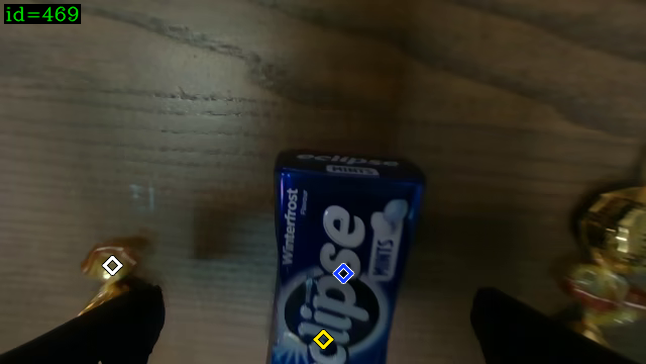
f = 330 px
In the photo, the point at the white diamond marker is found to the left of the gripper.
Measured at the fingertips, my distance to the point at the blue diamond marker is 2 centimetres.
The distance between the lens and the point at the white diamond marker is 11 centimetres.
